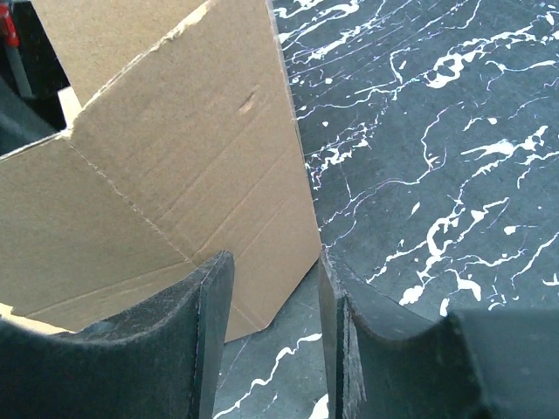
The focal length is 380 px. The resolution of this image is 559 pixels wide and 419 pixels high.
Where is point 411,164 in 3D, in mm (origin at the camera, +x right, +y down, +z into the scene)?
(96, -33, 272)

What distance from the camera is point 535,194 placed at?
0.793 feet

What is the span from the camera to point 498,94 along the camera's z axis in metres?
0.286

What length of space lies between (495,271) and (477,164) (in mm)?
79

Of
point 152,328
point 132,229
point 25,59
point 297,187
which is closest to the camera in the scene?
point 152,328

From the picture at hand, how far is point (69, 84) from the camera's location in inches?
9.43

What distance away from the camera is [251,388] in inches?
8.71

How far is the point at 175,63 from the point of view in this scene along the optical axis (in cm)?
10.6

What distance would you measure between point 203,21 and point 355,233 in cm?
17.9

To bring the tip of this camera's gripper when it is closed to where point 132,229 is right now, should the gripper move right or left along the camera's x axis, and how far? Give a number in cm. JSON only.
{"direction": "left", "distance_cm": 4.5}

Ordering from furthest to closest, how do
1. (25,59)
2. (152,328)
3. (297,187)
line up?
1. (25,59)
2. (297,187)
3. (152,328)

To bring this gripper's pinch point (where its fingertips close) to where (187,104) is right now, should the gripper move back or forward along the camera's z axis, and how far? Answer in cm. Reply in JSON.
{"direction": "back", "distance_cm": 3.4}

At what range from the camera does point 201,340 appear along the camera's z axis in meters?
0.098

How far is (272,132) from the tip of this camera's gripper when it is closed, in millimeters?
51

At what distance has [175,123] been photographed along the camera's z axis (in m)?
0.115

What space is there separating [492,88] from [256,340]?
0.259m

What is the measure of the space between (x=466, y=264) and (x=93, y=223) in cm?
20.8

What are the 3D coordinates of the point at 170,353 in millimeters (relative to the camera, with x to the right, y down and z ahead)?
(-21, 28, 74)

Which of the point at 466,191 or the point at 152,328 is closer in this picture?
the point at 152,328

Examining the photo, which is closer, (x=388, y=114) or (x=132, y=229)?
(x=132, y=229)

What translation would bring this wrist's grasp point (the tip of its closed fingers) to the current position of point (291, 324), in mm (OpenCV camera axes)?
(10, 52, 86)

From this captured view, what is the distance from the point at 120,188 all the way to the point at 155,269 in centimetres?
4.9

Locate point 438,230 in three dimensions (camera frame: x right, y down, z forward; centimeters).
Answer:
(10.4, 1.4, 24.3)

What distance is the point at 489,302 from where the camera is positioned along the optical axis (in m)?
0.216

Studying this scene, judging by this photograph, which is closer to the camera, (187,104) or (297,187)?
(187,104)

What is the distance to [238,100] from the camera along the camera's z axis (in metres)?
0.132

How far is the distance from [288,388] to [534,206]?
0.633ft
